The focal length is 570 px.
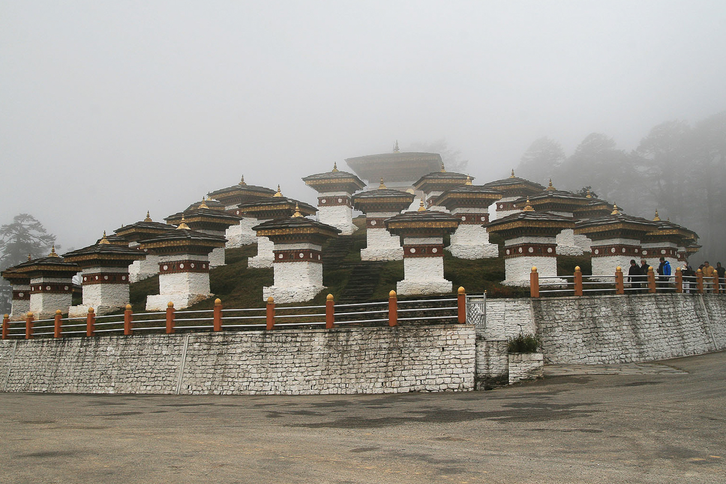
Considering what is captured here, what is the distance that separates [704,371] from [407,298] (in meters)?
10.0

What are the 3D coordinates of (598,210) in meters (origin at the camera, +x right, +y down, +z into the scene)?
(13.42, -1.79, 32.47)

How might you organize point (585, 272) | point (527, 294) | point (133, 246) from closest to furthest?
point (527, 294) → point (585, 272) → point (133, 246)

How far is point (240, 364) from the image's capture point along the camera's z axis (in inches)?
727

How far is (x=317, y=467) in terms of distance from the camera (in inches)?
297

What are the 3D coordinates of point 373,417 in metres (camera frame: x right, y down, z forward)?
(0.22, 3.72, 12.11)

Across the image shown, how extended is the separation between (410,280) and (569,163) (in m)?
61.6

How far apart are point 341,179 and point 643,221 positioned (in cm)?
1715

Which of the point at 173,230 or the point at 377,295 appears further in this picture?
the point at 173,230

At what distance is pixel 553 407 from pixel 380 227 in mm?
18860

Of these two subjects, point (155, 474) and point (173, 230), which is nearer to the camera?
point (155, 474)

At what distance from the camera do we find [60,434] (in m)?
10.1

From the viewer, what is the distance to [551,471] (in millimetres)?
7216

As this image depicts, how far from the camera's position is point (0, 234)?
6382cm

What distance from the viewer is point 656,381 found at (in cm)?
1466

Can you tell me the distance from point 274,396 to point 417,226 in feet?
30.2

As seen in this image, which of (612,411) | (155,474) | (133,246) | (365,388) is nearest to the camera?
(155,474)

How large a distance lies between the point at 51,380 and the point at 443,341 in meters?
15.4

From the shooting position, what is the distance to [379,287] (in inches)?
927

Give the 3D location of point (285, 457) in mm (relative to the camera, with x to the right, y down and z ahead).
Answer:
(-1105, 3059, 8136)

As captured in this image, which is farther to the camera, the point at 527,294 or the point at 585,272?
the point at 585,272

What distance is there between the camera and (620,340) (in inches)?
776

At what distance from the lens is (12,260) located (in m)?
62.8
